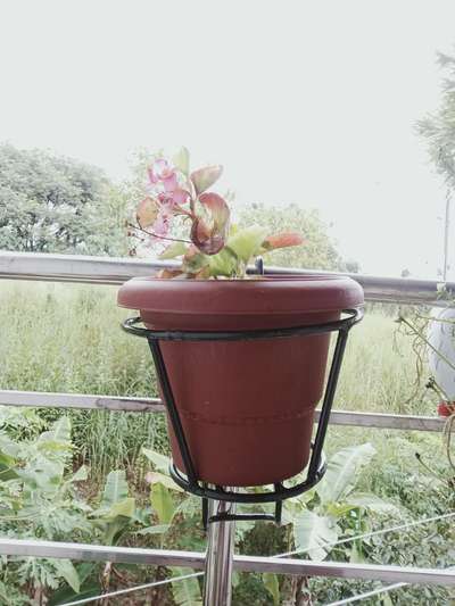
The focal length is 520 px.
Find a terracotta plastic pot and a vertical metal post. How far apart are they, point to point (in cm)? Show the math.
Terracotta plastic pot: pixel (243, 375), depth ~ 49.7 cm
Vertical metal post: pixel (220, 556), depth ~ 67.3 cm
Difference in the image plane ~ 25.8 cm
Depth difference = 67.3 - 49.7 = 17.6 cm
Distance = sqrt(difference in the image plane**2 + depth difference**2) = sqrt(25.8**2 + 17.6**2) = 31.2 cm
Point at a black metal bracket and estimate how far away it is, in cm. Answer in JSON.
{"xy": [181, 439], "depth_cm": 52.5}
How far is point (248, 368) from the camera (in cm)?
49.7
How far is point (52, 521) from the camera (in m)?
0.971
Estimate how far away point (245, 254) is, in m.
0.538
